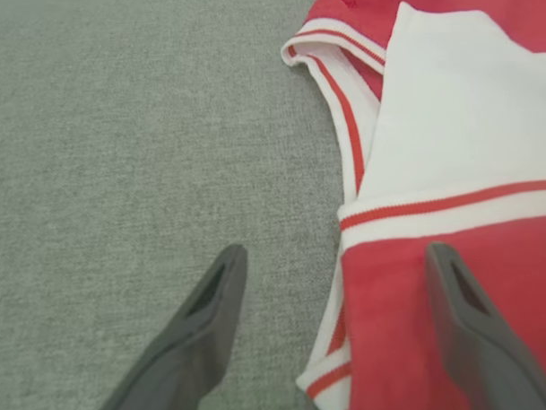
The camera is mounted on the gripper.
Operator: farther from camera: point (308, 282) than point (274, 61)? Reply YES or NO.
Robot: NO.
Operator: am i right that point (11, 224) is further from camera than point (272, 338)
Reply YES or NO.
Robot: YES.
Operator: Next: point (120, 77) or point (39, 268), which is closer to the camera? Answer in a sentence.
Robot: The closer one is point (39, 268).
